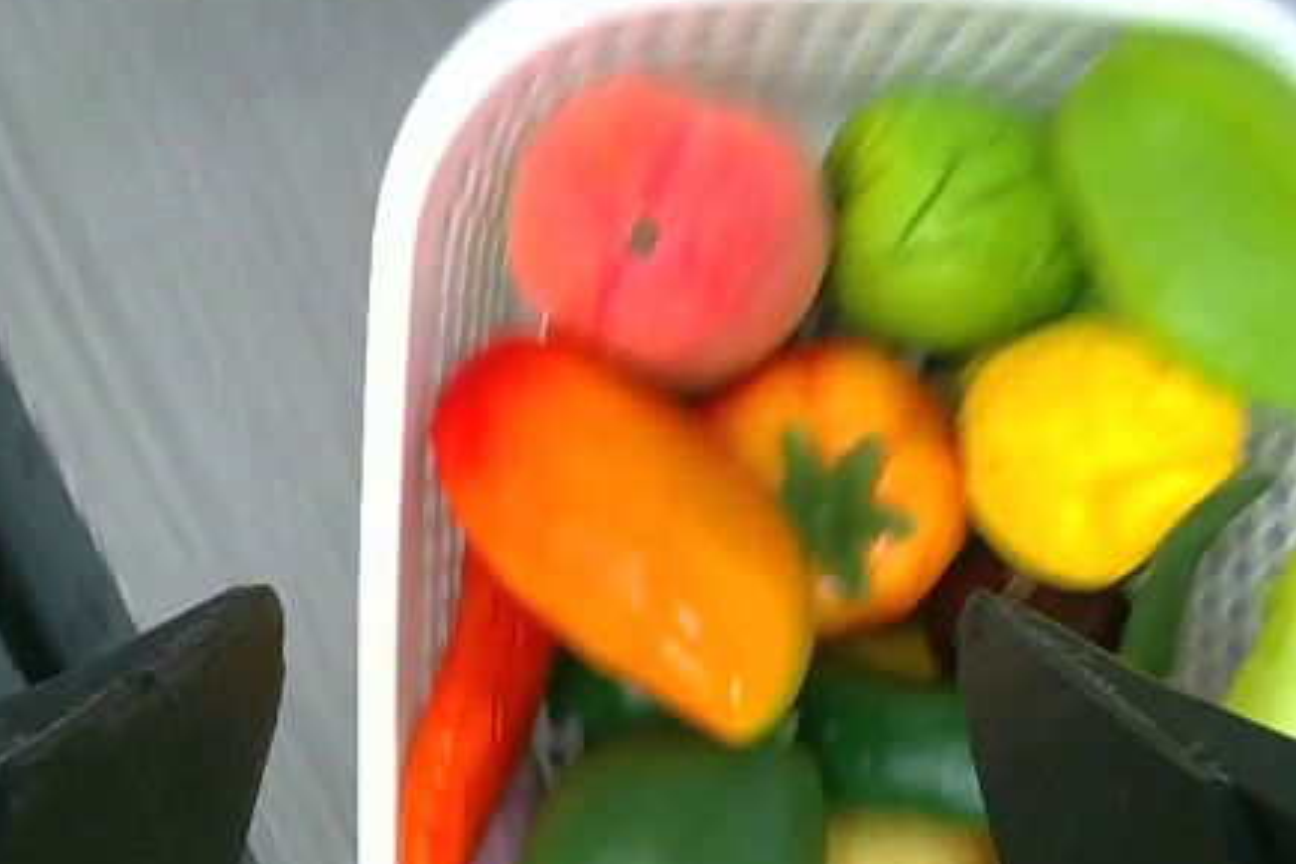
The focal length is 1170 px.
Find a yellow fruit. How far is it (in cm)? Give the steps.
Position in the image: (1097, 436)
Edges: (984, 537), (1168, 359)
Span in pixels = sqrt((1168 - 984)^2 + (537 - 359)^2) = 256 px
True span ≈ 5.7 cm
Distance = focal length * true span / span in pixels = 1170 * 5.7 / 256 = 26.1 cm
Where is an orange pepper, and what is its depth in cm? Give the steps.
Position in the image: (841, 427)
Edges: (792, 347), (922, 595)
Span in pixels = sqrt((922 - 792)^2 + (595 - 347)^2) = 280 px
True span ≈ 7.0 cm
Distance = focal length * true span / span in pixels = 1170 * 7.0 / 280 = 29.2 cm
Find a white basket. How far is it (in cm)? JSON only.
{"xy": [788, 16], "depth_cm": 26.5}
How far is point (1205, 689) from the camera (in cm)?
32.4
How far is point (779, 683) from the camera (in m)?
0.24
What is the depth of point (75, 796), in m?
0.10
